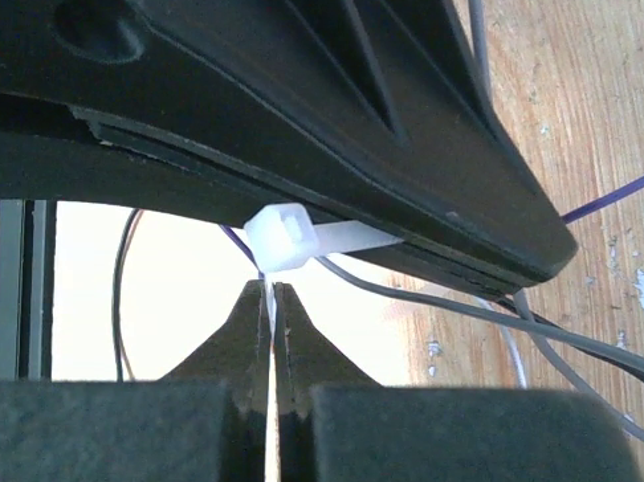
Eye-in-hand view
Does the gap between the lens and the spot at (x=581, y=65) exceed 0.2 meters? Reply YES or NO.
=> NO
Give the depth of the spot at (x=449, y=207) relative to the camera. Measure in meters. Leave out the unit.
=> 0.080
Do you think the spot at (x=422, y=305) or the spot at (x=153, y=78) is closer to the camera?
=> spot at (x=153, y=78)
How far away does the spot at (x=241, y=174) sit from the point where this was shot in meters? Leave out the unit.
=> 0.077
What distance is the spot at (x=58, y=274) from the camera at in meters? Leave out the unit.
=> 0.253
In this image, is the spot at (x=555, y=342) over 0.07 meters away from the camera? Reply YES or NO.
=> YES
